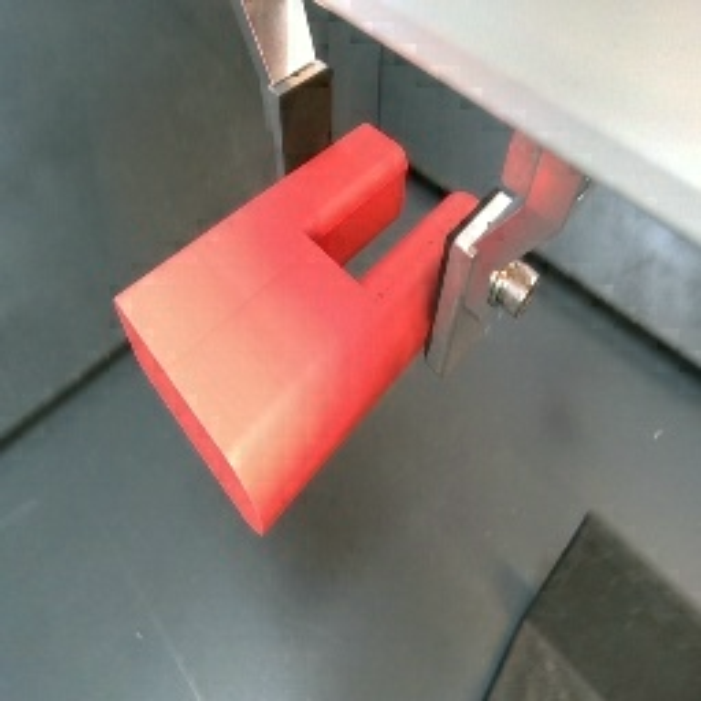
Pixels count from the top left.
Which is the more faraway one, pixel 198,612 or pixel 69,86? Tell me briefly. Pixel 69,86.
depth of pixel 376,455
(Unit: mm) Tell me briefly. Around 207 millimeters.
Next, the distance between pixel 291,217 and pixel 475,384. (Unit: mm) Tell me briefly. Somewhere around 131 millimeters.
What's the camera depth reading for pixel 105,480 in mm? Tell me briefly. It's about 198 millimeters away.
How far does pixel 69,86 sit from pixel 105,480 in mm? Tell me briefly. That's roughly 146 millimeters.
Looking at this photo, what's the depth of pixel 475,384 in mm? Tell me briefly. It's 228 millimeters away.
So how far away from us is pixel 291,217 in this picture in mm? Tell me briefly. Approximately 141 millimeters.
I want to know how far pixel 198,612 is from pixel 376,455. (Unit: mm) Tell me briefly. Looks like 92 millimeters.
